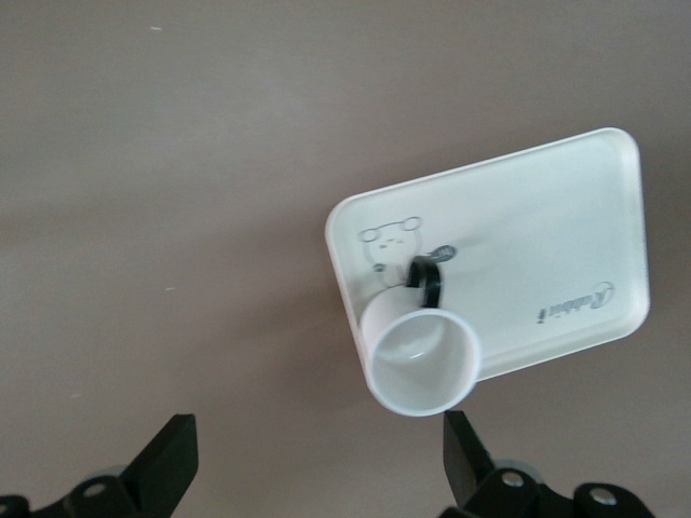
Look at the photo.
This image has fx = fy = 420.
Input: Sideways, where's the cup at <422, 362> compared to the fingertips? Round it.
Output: 3 inches to the right
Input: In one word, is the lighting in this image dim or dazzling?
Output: Dim
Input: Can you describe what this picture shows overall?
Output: A white cup with a black handle rests partly on a white rectangular tray that has a cartoon animal and some lettering printed on it. The tray lies on a plain brownish-grey surface. Two black gripper fingers reach in from the bottom of the view.
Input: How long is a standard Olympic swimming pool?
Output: 50 metres
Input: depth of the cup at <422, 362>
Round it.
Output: 17 inches
